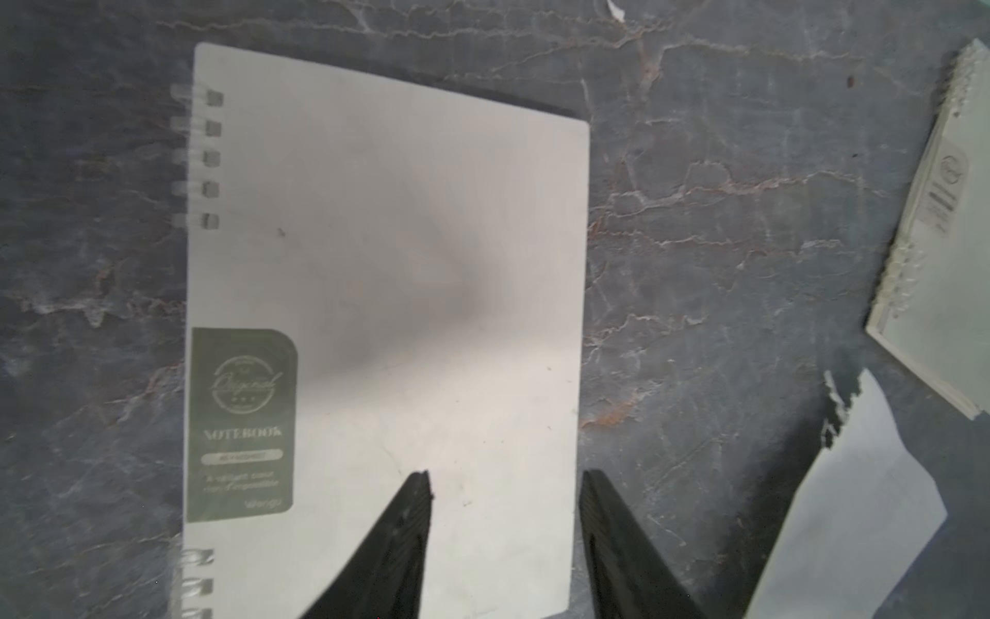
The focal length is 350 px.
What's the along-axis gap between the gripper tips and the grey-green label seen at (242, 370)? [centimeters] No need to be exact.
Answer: 4 cm
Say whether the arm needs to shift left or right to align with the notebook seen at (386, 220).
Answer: left
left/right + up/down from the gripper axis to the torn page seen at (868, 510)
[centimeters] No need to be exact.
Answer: 25 cm to the right / 13 cm down
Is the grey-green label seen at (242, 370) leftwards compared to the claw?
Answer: yes
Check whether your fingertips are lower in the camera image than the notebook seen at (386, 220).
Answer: yes
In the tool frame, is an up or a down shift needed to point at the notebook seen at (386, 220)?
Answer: up
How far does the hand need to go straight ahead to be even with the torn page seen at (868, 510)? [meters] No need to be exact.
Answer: 0.08 m
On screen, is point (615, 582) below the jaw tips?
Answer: yes
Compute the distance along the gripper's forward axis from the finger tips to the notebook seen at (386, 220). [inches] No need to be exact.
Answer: 3 in
